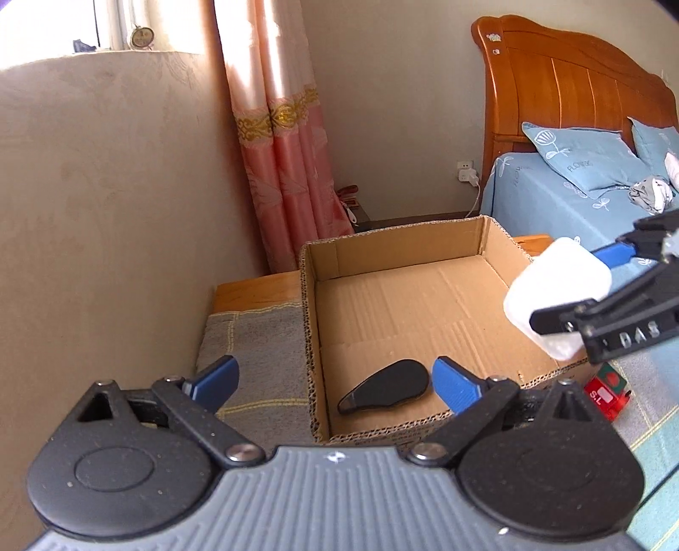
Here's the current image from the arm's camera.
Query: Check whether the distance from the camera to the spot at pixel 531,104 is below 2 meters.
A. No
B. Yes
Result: B
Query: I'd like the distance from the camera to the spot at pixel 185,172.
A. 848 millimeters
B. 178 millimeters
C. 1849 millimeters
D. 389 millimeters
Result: D
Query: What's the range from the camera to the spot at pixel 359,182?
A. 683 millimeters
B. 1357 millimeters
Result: B
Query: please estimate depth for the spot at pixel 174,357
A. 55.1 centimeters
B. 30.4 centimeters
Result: B
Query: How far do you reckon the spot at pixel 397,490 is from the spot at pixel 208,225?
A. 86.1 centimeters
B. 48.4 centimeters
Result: B
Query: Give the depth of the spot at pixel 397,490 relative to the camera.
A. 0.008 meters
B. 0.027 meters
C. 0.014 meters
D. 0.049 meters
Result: D
